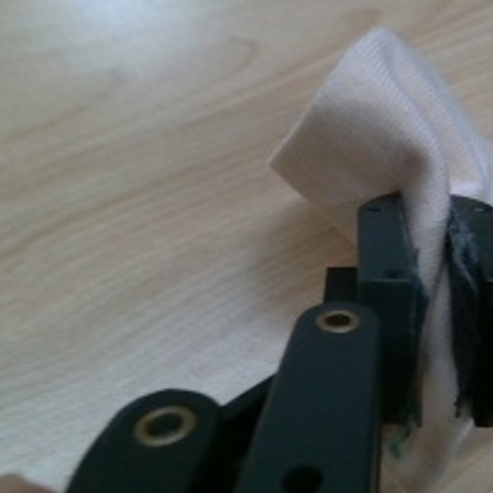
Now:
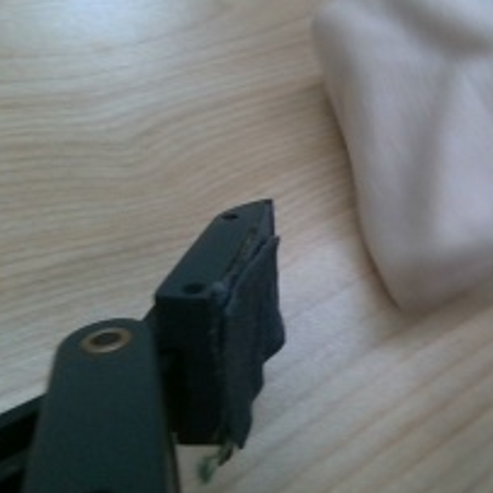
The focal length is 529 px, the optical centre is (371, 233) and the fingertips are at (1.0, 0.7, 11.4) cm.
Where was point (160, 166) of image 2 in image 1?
[22, 294]
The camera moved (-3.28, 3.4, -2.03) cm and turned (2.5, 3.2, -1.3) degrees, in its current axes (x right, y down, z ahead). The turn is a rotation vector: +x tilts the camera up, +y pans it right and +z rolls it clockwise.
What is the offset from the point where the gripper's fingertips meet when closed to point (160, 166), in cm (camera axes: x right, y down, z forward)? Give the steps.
Match in image 1: (22, 294)
Lens distortion: small
Corrected for the turn = (22, 294) rotated by (-2.5, -3.2, 1.3) degrees = (-26, 312)
Disparity in x = -26 - 160 = -186 px
Pixels from centre = -26 - 371 = -397 px
Depth = (focal length * move right - pixels from centre * move ahead) / disparity = (529 * (-3.28) - (-397) * (-2.03)) / (-186) = (-1735.12 - 805.91) / (-186) = -2541.03 / (-186) = 13.7 cm
Right of the camera = (x - centre x) * depth / focal length = (160 - 371) * 13.7 / 529 = -5.5 cm
Down from the camera = (y - centre y) * depth / focal length = (166 - 233) * 13.7 / 529 = -1.7 cm
Offset = (right, down, depth) - fingertips = (-5.5, -1.7, 13.7) - (1.0, 0.7, 11.4) = (-6.5, -2.4, 2.3) cm
If I closed now, would that point be between the fingertips? no
